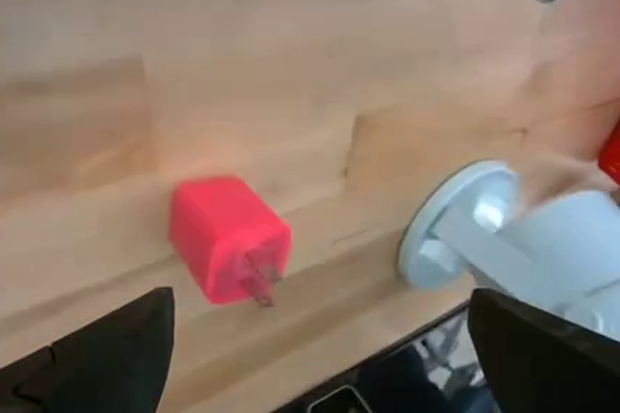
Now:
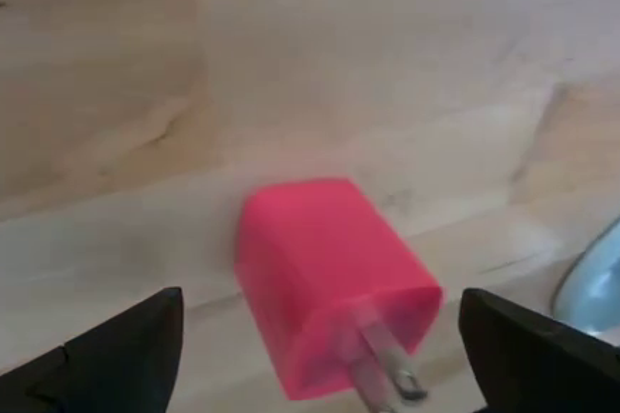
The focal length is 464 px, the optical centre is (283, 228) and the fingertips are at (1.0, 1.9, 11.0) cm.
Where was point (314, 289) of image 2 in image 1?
[217, 231]
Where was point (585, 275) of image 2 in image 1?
[411, 241]
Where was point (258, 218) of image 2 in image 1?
[183, 199]
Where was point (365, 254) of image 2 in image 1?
[245, 212]
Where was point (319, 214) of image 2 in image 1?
[220, 194]
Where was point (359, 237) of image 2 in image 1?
[242, 205]
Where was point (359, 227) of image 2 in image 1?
[242, 200]
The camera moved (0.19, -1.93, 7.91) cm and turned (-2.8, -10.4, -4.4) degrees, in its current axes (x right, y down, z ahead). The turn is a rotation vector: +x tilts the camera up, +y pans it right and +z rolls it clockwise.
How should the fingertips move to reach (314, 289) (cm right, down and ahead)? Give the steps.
Same point in image 1: (217, 231)
Lens distortion: small
With the camera's turn undone = (217, 231) rotated by (2.8, 10.4, 4.4) degrees = (302, 207)
Disparity in y = 207 − 289 = -82 px
Pixels from centre = 207 − 228 = -21 px
Depth = (focal length × move down − pixels from centre × move ahead) / disparity = (464 × (-1.93) − (-21) × 7.91) / (-82) = (-895.52 − (-166.11)) / (-82) = -729.41 / (-82) = 8.9 cm
Right of the camera = (x − centre x) × depth / focal length = (314 − 283) × 8.9 / 464 = 0.6 cm
Down from the camera = (y − centre y) × depth / focal length = (289 − 228) × 8.9 / 464 = 1.2 cm
From the fingertips = (right, down, depth) − fingertips = (0.6, 1.2, 8.9) − (1.0, 1.9, 11.0) = (-0.4, -0.7, -2.1) cm
Between the fingers? maybe
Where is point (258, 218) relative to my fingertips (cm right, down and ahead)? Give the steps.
Same point in image 1: (183, 199)
Lens distortion: small
With the camera's turn undone = (183, 199) rotated by (2.8, 10.4, 4.4) degrees = (272, 173)
Disparity in y = 173 − 218 = -45 px
Pixels from centre = 173 − 228 = -55 px
Depth = (focal length × move down − pixels from centre × move ahead) / disparity = (464 × (-1.93) − (-55) × 7.91) / (-45) = (-895.52 − (-435.05)) / (-45) = -460.47 / (-45) = 10.2 cm
Right of the camera = (x − centre x) × depth / focal length = (258 − 283) × 10.2 / 464 = -0.5 cm
Down from the camera = (y − centre y) × depth / focal length = (218 − 228) × 10.2 / 464 = -0.2 cm
From the fingertips = (right, down, depth) − fingertips = (-0.5, -0.2, 10.2) − (1.0, 1.9, 11.0) = (-1.5, -2.1, -0.8) cm
Between the fingers? no
